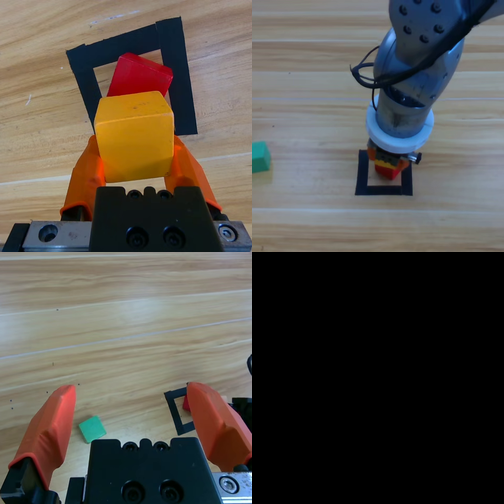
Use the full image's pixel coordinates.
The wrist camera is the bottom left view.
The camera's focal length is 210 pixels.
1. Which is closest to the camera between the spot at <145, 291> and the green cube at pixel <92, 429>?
The green cube at pixel <92, 429> is closest.
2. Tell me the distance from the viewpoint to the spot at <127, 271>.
It's roughly 56.8cm from the lens.
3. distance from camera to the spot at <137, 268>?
I'd estimate 58.0cm.
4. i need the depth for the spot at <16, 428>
38.6cm.
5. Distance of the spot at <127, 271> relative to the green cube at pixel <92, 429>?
Estimated: 43.5cm.
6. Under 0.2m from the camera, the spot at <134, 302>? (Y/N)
N
